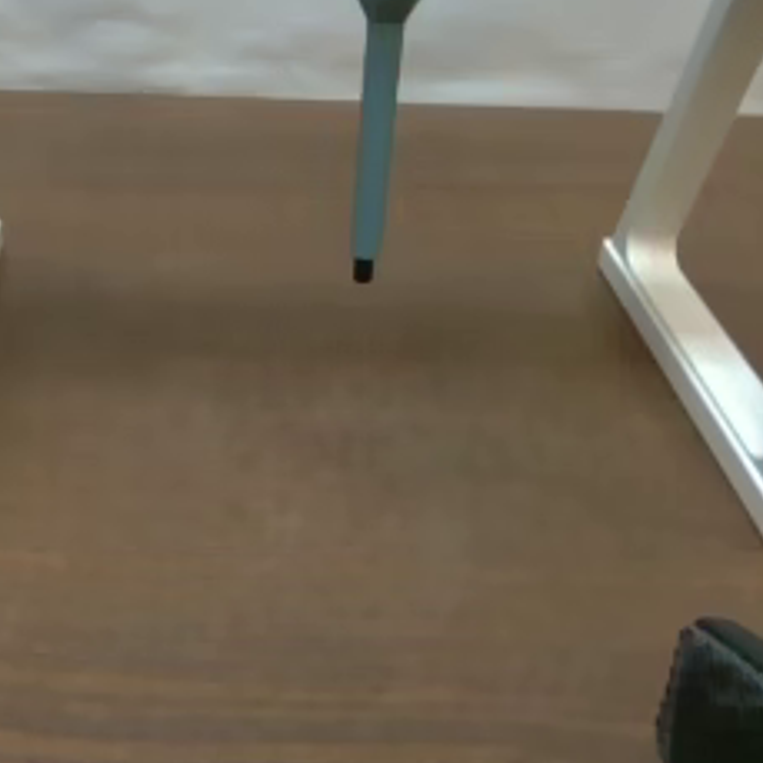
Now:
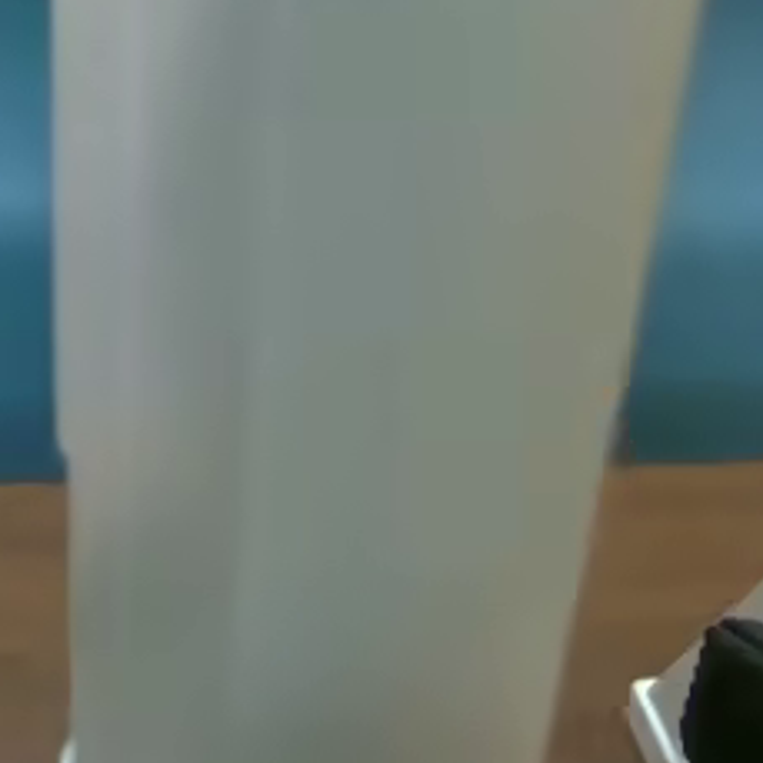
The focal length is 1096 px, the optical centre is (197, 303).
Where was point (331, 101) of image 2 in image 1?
out of view
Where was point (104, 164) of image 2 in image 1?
out of view
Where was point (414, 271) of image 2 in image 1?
out of view
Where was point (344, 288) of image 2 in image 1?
out of view
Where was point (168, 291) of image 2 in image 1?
out of view
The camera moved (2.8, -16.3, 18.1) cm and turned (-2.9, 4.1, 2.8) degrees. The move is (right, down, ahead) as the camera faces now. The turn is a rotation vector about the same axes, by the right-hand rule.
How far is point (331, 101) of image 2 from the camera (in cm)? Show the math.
In image 1: out of view, so can't triangulate
Depth by eye ≈ 6.4 cm
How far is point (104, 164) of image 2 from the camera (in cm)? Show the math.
In image 1: out of view, so can't triangulate
Depth by eye ≈ 7.1 cm
